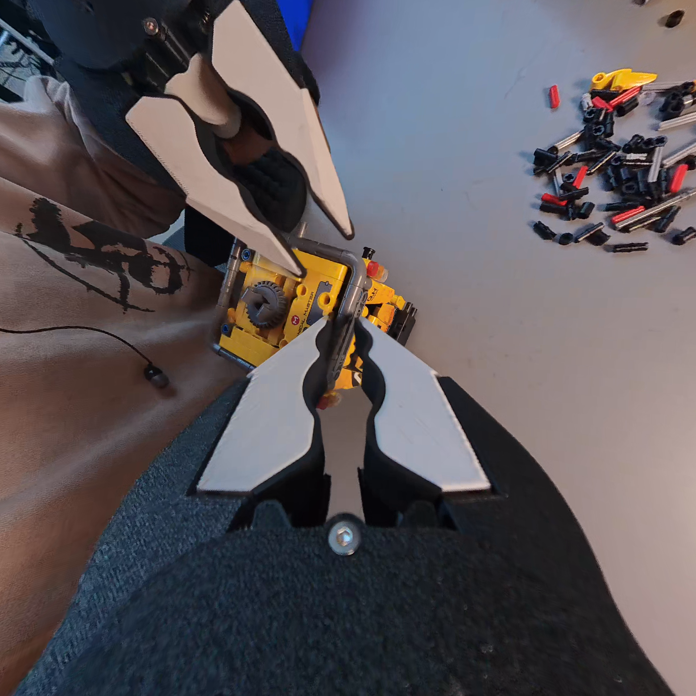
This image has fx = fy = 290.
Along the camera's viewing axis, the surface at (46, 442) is 187 mm out.
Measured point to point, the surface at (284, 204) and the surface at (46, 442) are 268 mm apart.
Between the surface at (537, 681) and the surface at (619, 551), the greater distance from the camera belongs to the surface at (619, 551).
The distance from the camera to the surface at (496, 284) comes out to 220 mm.
